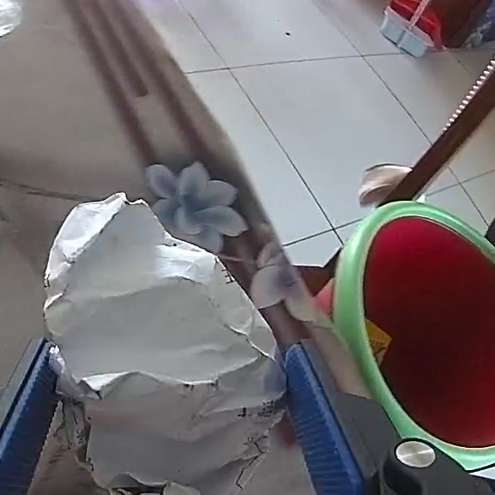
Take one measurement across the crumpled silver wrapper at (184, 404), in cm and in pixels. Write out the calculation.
Real size ≈ 4.4 cm
Endpoints: (88, 438), (281, 370)
Size in the image = √((281 - 88)² + (438 - 370)²) = 205 px
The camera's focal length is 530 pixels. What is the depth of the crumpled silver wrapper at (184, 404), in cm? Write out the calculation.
Distance from the camera = focal length × real size / size in the image = 530 × 4.4 / 205 = 11.4 cm
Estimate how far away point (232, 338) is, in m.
0.110
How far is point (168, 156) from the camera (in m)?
0.316
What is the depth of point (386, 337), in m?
0.571
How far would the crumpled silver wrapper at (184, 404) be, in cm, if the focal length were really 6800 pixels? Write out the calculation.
Distance from the camera = focal length × real size / size in the image = 6800 × 4.4 / 205 = 146.0 cm
